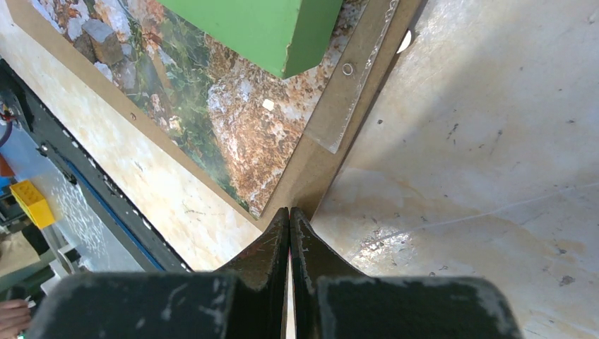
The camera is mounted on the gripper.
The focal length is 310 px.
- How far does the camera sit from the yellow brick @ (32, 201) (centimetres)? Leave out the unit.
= 62.7
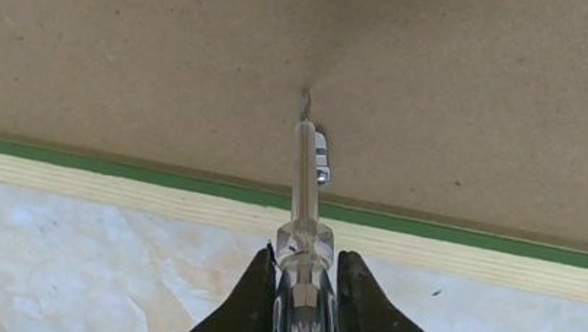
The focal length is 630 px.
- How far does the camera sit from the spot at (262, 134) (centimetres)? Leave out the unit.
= 21.4
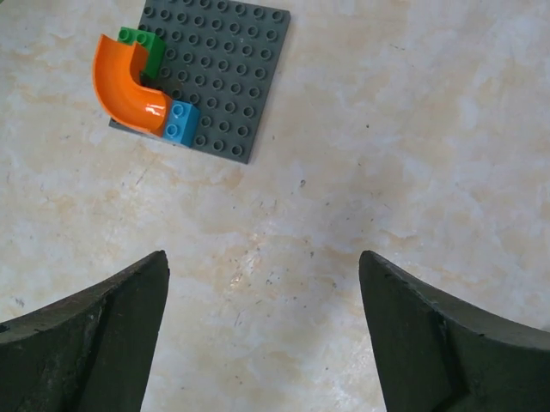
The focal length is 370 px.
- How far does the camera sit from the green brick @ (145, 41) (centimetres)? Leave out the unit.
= 29.3
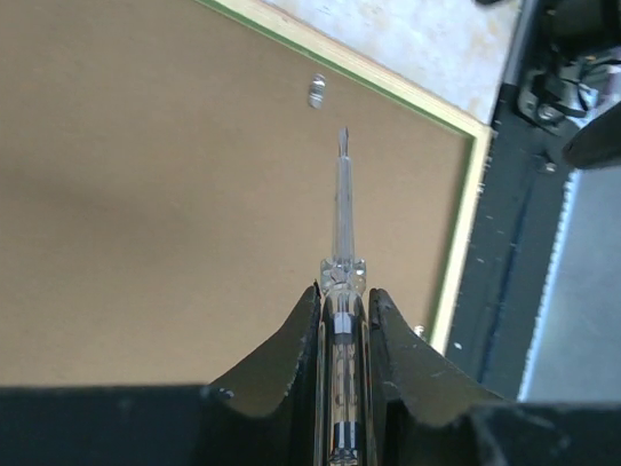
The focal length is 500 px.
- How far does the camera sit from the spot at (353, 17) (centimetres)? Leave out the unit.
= 36.6
